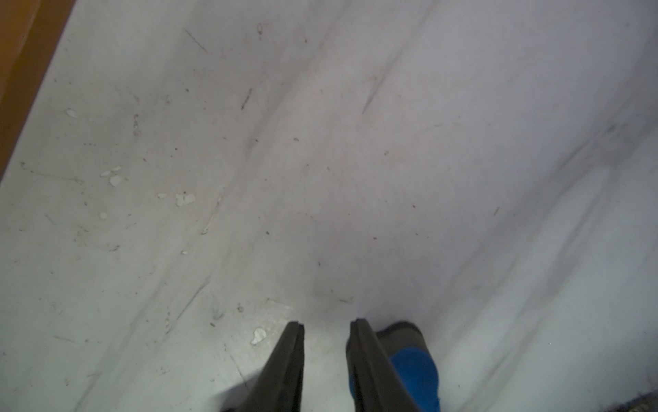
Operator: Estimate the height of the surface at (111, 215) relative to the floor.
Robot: about 0 millimeters
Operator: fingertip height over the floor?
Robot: about 20 millimeters
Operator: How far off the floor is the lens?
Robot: about 110 millimeters
